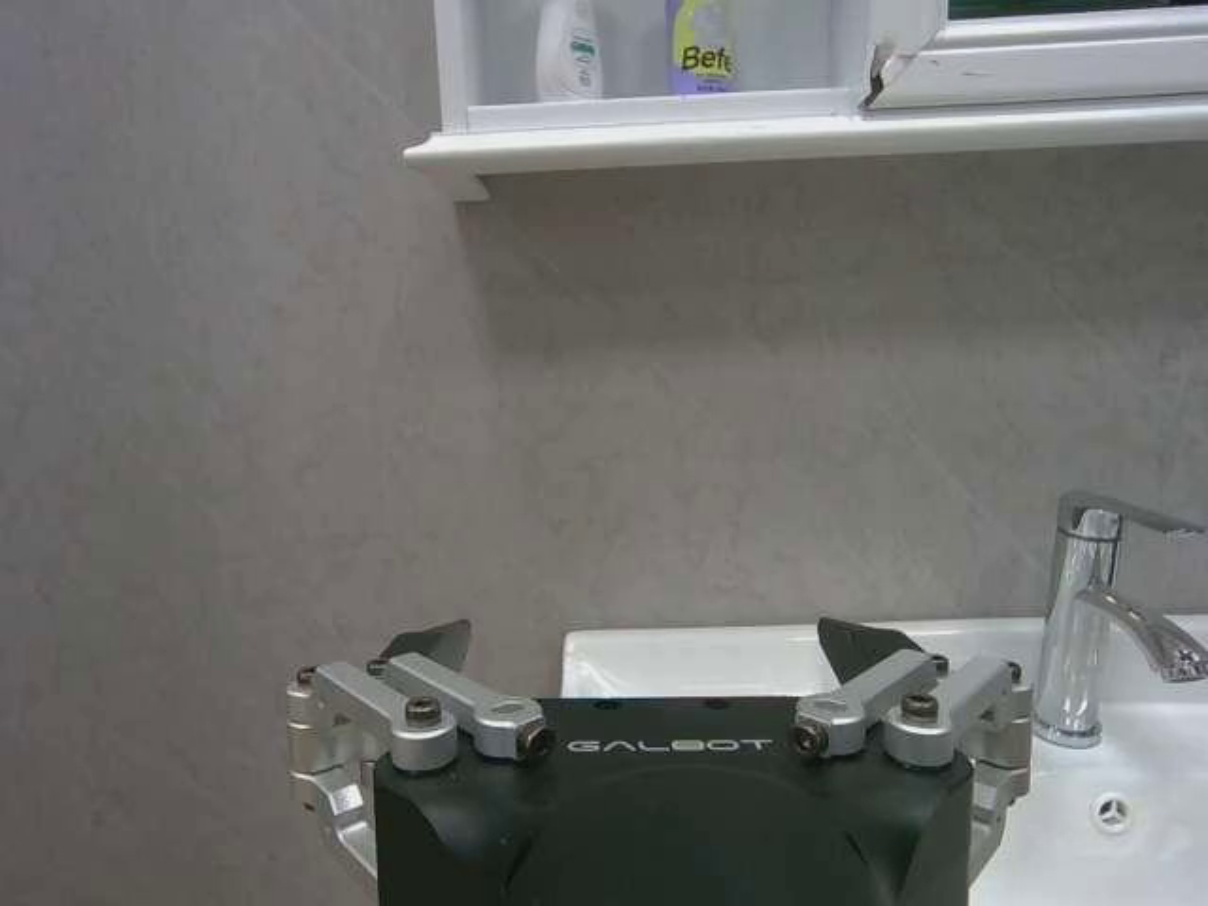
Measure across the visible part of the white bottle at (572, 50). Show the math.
Physical size ≈ 4.2 cm
Opposite edges: (536, 50), (599, 50)
Size in pixels = 599 − 536 = 63 px
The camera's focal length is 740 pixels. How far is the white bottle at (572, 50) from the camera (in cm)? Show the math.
Distance from the camera = focal length × physical size / size in pixels = 740 × 4.2 / 63 = 49.3 cm
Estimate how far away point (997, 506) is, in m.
0.62
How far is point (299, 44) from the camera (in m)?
0.58
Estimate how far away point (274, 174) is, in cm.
59.9
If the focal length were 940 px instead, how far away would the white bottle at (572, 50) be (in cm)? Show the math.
Distance from the camera = focal length × physical size / size in pixels = 940 × 4.2 / 63 = 62.7 cm
